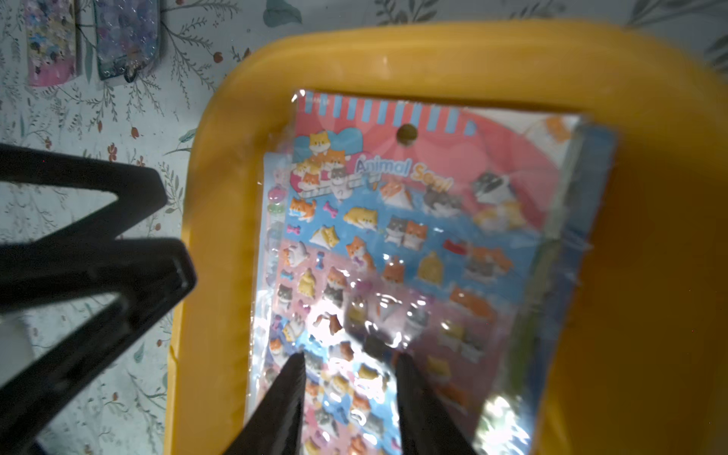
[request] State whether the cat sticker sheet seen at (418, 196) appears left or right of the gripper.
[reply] Right
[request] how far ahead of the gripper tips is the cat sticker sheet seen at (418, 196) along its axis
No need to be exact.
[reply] 1 in
